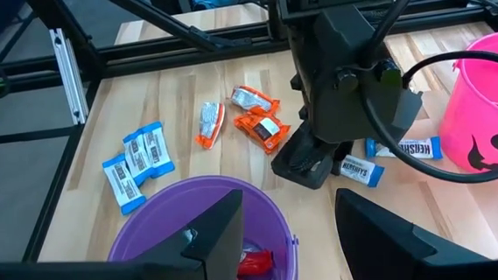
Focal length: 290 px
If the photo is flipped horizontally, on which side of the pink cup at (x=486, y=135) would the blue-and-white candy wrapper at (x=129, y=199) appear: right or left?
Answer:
Right.
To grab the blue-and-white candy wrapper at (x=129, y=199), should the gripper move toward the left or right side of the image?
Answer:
Left.
